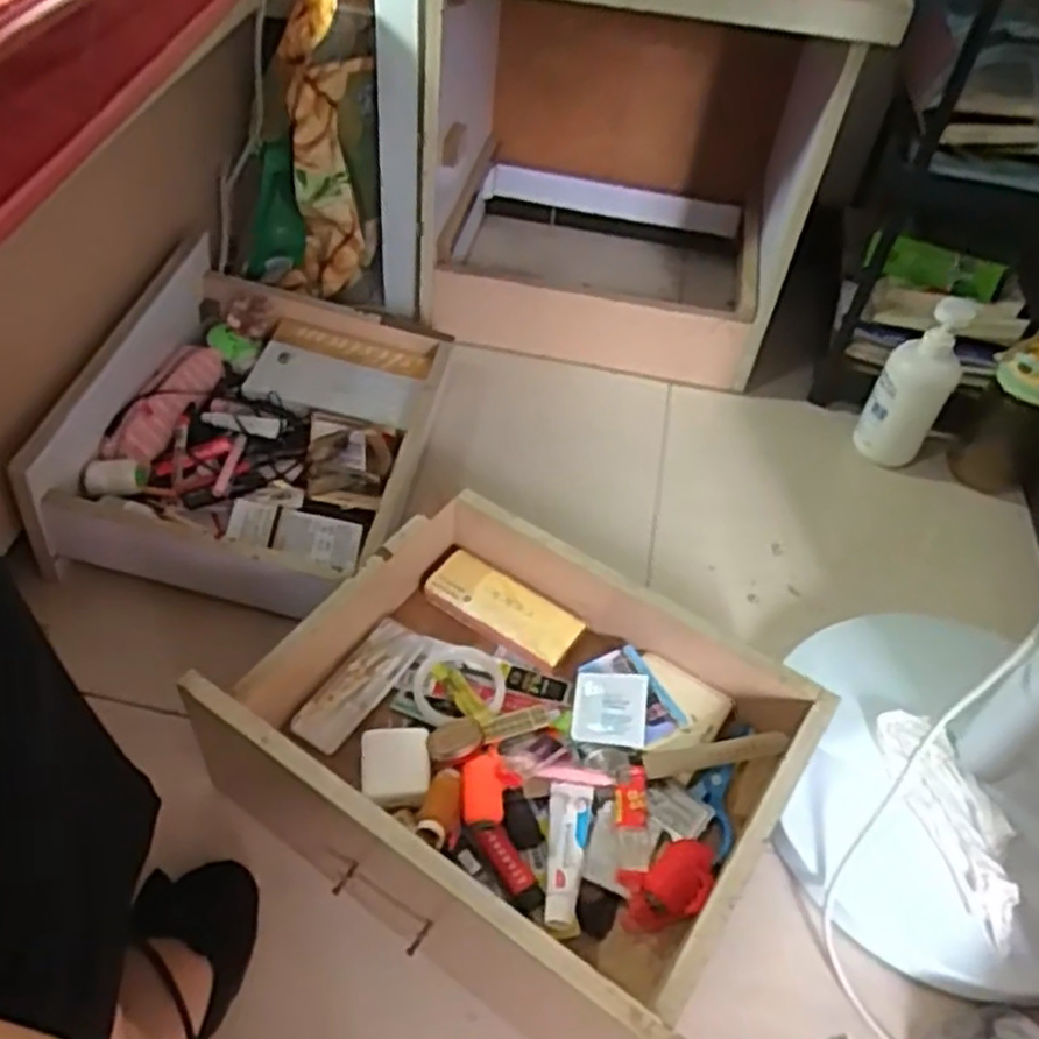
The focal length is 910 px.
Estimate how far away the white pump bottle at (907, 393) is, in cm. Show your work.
Edges: (959, 297), (876, 464)
Real size: about 20.7 cm
Size in pixels = sqrt((959 - 876)^2 + (464 - 297)^2) = 186 px
Depth = focal length * real size / size in pixels = 910 * 20.7 / 186 = 101.3 cm
